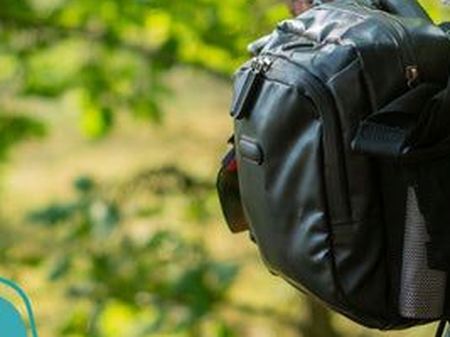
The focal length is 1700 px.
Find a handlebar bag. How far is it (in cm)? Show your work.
Location: (363, 162)
Edges: (326, 4), (400, 327)
Size in pixels = sqrt((400 - 326)^2 + (327 - 4)^2) = 331 px
True size: about 22.8 cm
Distance from the camera = focal length * true size / size in pixels = 1700 * 22.8 / 331 = 117.1 cm
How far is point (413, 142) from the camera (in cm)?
114.9
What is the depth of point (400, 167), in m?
1.167
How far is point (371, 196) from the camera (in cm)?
116.6
